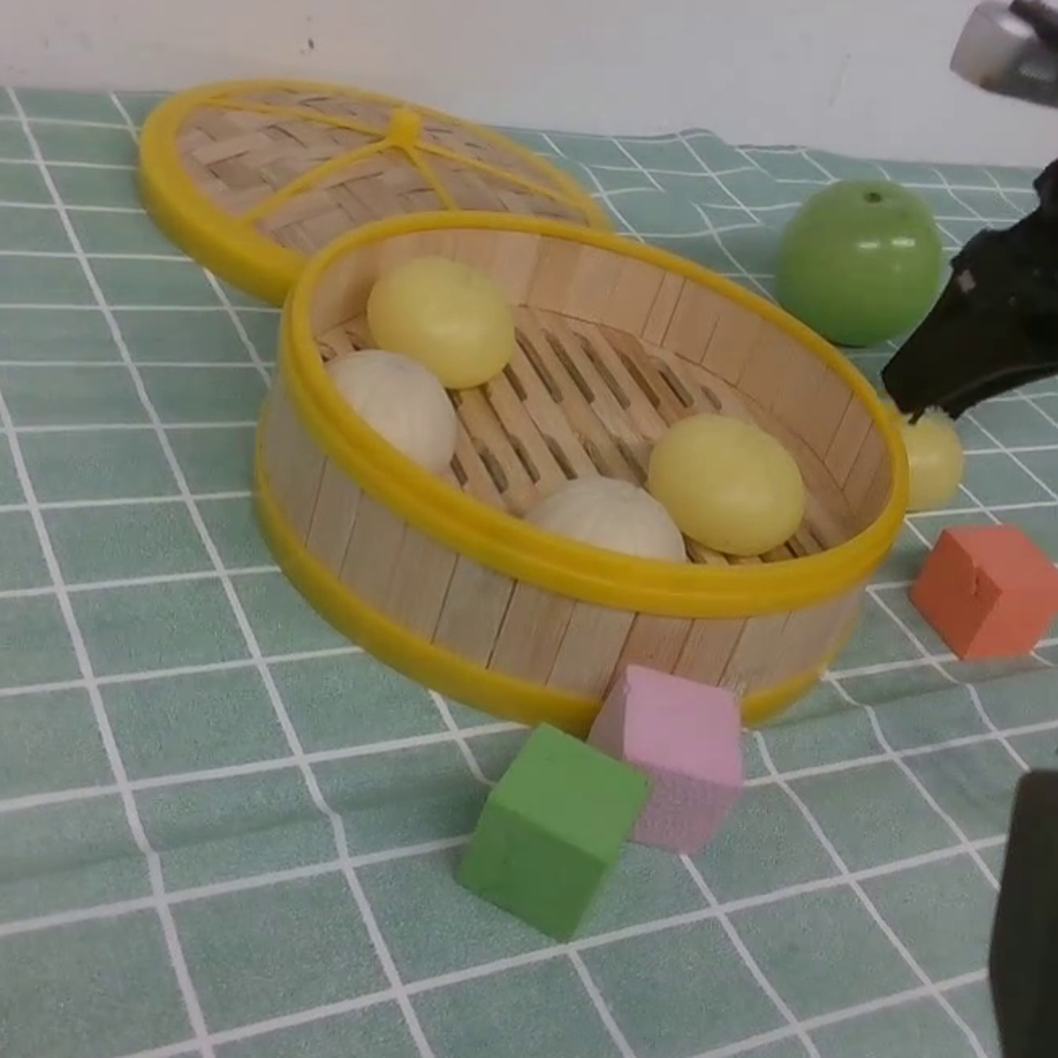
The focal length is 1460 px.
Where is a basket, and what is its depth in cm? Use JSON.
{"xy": [508, 612], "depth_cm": 41.6}
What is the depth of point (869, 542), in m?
0.457
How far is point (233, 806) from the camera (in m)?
0.380
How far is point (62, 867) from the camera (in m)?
0.351
